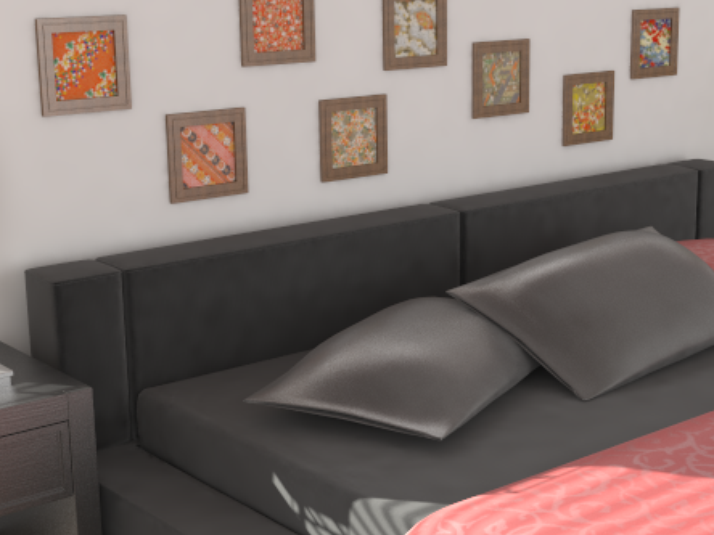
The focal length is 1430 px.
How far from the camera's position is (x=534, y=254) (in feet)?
12.3

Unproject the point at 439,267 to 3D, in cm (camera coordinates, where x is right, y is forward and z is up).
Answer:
(21, 354, 0)

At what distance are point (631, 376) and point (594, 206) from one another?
929 mm

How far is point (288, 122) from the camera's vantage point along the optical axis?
342 centimetres

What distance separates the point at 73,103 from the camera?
10.1 feet

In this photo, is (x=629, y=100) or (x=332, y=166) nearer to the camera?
(x=332, y=166)

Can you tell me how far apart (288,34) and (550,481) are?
1.40 m

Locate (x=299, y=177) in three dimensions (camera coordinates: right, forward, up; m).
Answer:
(-0.13, 3.47, 0.22)

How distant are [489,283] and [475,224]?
0.47 m

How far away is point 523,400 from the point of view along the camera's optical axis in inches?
115

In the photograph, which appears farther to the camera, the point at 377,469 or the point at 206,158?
the point at 206,158

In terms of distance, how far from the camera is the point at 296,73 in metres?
3.41

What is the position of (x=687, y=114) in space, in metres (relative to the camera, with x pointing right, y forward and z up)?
(1.01, 4.30, 0.47)

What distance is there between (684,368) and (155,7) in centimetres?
140

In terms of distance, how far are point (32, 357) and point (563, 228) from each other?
56.8 inches

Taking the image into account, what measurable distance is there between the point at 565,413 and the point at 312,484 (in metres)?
0.57

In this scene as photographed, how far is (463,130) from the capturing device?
3.76m

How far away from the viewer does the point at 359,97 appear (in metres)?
3.52

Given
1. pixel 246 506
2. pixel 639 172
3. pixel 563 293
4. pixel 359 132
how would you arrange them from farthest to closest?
1. pixel 639 172
2. pixel 359 132
3. pixel 563 293
4. pixel 246 506

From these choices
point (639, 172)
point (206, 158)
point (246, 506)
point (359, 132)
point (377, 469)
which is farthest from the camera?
point (639, 172)

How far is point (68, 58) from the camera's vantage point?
121 inches

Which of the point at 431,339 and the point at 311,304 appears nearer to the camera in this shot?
the point at 431,339

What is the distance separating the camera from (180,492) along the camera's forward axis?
2835 millimetres
